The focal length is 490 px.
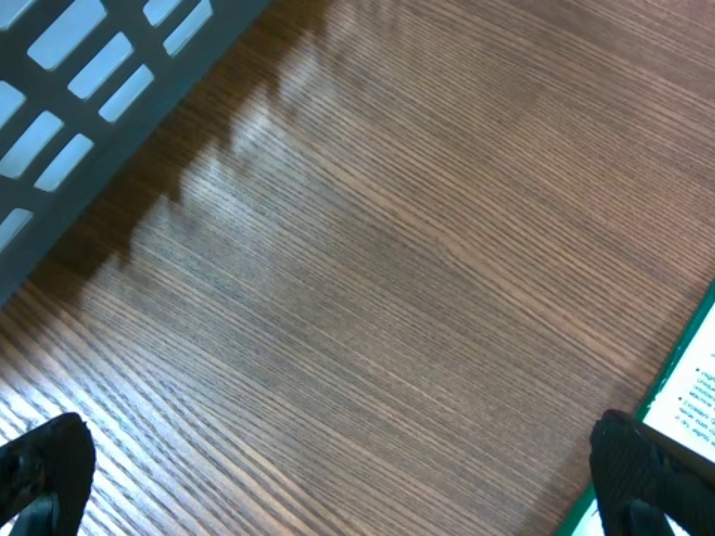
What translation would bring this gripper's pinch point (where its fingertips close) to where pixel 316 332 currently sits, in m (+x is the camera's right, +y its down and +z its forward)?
(-0.016, -0.004, 0.130)

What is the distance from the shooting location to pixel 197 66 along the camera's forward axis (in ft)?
0.758

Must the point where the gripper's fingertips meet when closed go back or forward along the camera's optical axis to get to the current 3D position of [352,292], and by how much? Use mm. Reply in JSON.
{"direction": "forward", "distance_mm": 132}

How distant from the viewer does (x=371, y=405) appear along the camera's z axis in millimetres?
220

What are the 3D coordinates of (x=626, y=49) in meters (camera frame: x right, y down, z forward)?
(0.134, -0.109, 0.243)

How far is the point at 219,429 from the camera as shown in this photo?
22.0cm

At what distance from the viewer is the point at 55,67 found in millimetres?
163

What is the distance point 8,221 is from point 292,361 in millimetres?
143

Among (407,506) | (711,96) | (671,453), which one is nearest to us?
(671,453)

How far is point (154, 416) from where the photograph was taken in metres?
0.221

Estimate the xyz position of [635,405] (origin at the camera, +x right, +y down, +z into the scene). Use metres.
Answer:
(0.124, 0.062, 0.218)

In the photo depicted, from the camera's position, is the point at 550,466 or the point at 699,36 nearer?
the point at 550,466

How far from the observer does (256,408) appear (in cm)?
22.1

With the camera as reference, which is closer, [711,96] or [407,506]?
[407,506]

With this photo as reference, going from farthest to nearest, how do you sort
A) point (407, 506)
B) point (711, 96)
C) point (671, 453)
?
point (711, 96) > point (407, 506) > point (671, 453)

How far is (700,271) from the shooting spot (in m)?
0.227

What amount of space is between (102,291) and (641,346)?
0.254 m

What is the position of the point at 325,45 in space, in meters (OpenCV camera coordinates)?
(-0.016, -0.113, 0.244)

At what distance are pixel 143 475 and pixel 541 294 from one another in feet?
0.661

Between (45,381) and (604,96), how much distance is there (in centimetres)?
30.3

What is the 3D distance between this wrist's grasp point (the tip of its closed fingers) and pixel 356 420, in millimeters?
129

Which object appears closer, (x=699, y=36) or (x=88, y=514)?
(x=88, y=514)

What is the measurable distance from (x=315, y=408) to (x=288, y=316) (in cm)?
4.4

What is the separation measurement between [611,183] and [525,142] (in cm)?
4.5

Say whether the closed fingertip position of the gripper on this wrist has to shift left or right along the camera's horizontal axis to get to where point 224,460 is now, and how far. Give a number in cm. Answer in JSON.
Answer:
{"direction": "left", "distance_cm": 5.7}

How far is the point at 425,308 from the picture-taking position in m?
0.226

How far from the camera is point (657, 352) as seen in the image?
0.727ft
